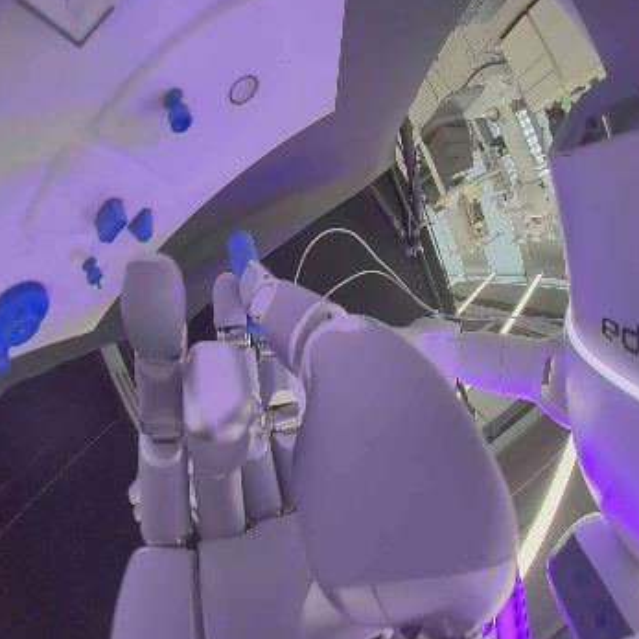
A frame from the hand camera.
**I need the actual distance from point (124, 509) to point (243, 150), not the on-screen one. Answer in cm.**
It comes to 89.5 centimeters.

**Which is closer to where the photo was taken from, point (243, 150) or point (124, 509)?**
point (243, 150)

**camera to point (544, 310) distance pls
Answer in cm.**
Estimated at 279.3 centimeters.

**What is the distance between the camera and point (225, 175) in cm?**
The depth is 23.5 centimeters.

